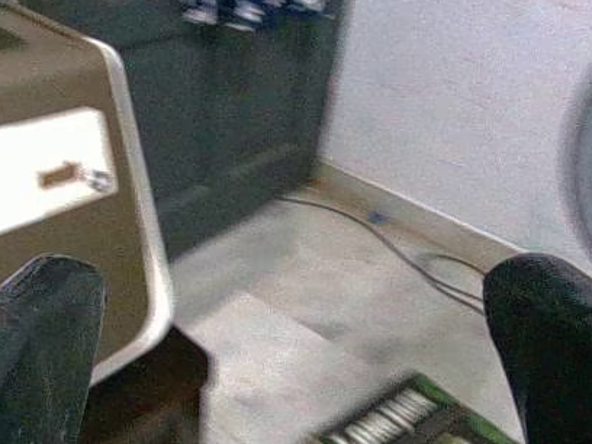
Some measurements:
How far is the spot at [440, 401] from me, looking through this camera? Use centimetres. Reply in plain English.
Depth: 84.7 centimetres.
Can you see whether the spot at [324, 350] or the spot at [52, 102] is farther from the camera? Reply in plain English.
The spot at [324, 350].
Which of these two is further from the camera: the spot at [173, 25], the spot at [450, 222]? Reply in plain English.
the spot at [450, 222]
